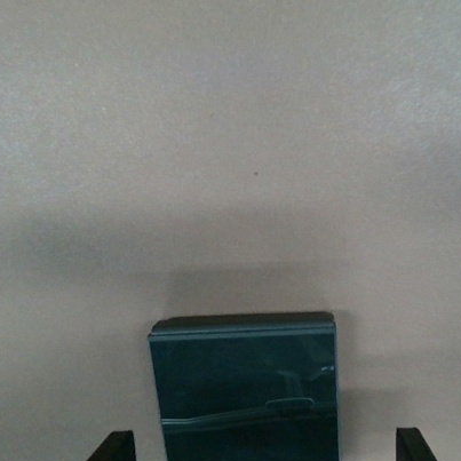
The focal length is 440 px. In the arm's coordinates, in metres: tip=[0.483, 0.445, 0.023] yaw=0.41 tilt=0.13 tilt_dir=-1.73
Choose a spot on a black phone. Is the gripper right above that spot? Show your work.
Black phone: pixel (245, 413)
Going straight down, the gripper lands at: (268, 426)
Error right in the image ~ -0.009 m
Error up in the image ~ 0.006 m
Image right, in the arm's axes = (cos(yaw), sin(yaw)) = (cos(0.41), sin(0.41)) = (0.917, 0.399)
Image up, in the arm's axes = (-sin(yaw), cos(yaw)) = (-0.399, 0.917)
Move = error right * image right + error up * image up = -0.009 * (0.917, 0.399) + 0.006 * (-0.399, 0.917) = (-0.011, 0.002) m
Goal = tip + move = (0.483, 0.445) + (-0.011, 0.002) = (0.472, 0.447) m
Distance to move = sqrt((-0.011)**2 + 0.002**2) = 0.011 m
Lined up (within 0.02 m)? 0.011 < 0.02, so yes
